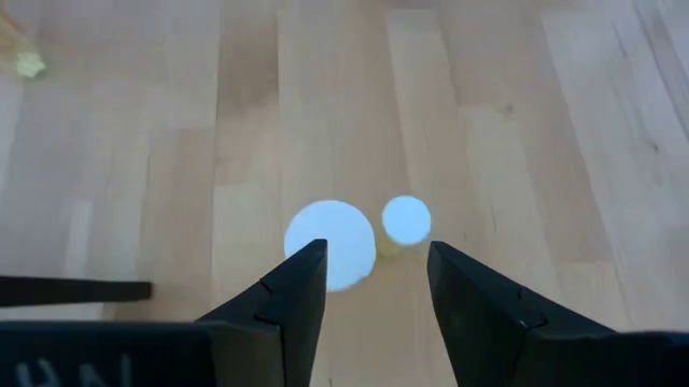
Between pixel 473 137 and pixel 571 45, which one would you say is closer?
pixel 473 137

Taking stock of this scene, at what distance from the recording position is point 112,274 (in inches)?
8.80

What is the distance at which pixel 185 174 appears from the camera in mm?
247

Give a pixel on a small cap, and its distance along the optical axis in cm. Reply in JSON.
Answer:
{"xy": [406, 219], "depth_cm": 18.4}

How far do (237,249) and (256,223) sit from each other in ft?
0.072

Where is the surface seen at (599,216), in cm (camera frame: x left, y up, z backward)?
(-18.8, -1.5, -25.7)

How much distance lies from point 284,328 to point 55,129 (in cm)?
28.6

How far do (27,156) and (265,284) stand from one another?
0.894 ft

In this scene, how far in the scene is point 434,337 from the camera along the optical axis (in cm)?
22.6

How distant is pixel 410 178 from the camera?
0.843 feet

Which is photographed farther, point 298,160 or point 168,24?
point 168,24

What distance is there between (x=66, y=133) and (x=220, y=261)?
0.493 feet

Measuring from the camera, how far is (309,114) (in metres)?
0.268

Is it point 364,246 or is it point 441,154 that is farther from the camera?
point 441,154

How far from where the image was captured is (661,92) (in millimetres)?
295

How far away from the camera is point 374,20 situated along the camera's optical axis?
29.8 centimetres

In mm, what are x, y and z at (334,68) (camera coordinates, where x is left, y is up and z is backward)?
(11, 104, -281)

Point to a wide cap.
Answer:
(331, 245)

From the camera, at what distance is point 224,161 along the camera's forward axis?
252 mm
